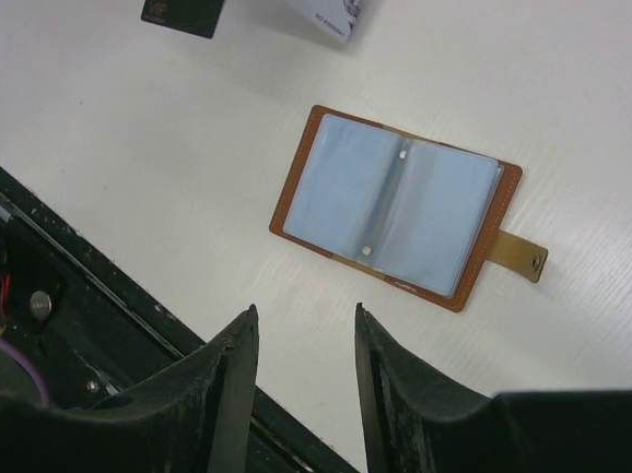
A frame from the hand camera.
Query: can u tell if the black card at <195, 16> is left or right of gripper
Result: Left
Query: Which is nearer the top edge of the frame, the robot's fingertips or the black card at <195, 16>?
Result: The black card at <195, 16>
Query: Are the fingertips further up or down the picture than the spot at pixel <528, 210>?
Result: Down
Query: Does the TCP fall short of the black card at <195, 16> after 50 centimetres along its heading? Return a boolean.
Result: False
